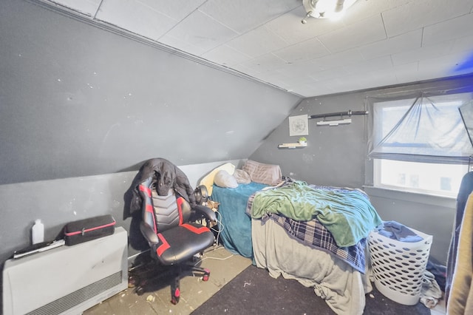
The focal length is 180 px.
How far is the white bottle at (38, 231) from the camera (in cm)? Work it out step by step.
Endpoints: (37, 219), (37, 243)
True size: about 22.1 cm
Apparent size = 243 - 219 = 24 px
Distance from the camera = focal length * true size / apparent size = 180 * 22.1 / 24 = 165.8 cm
